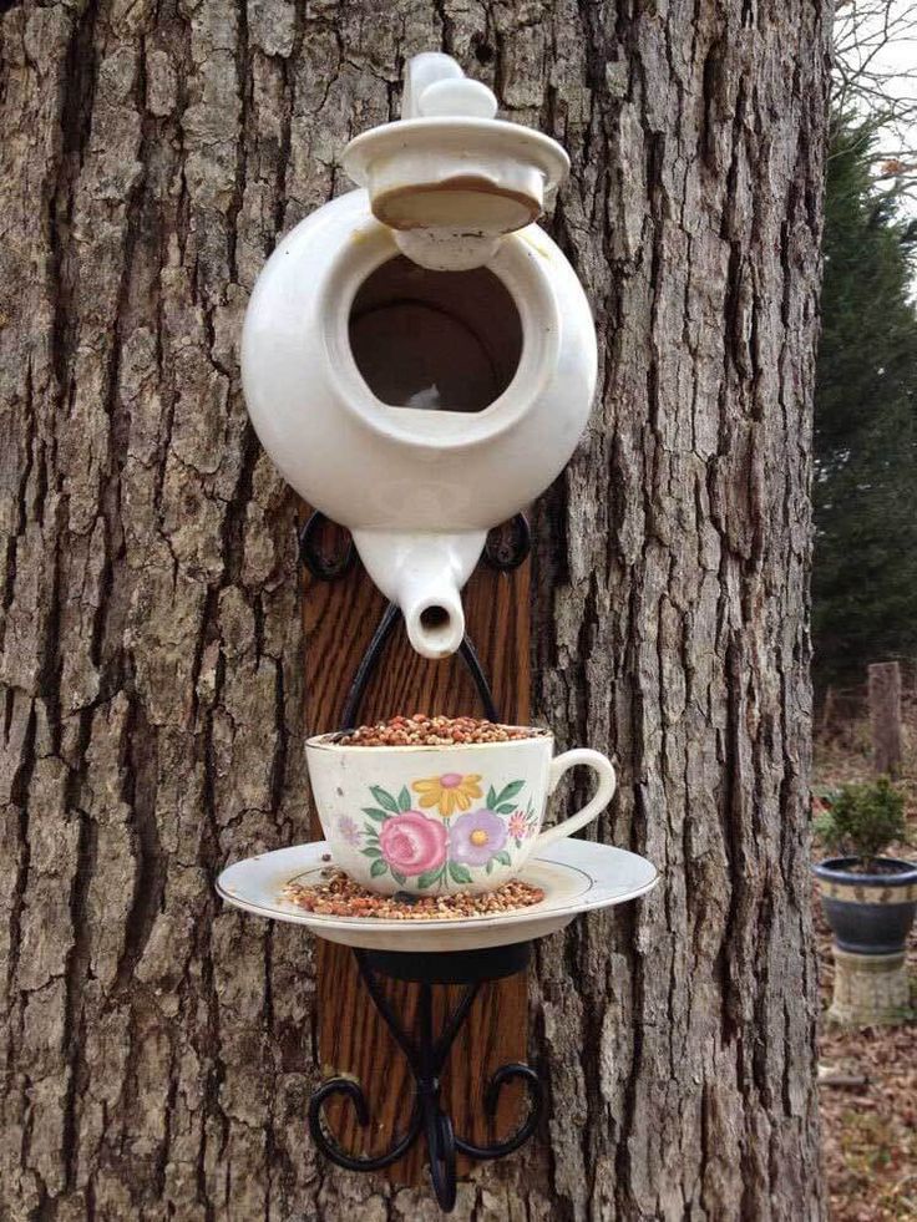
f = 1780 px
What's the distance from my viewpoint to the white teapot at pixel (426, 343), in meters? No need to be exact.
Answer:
0.68 meters.
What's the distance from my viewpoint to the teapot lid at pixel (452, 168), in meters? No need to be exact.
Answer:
0.58 meters.
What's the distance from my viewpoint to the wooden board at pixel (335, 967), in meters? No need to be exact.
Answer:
0.71 meters.
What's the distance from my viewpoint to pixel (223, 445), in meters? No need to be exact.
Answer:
0.71 meters.
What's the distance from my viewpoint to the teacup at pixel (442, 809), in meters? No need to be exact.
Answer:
0.61 meters.
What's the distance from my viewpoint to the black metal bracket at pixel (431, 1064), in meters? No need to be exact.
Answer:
0.68 meters.
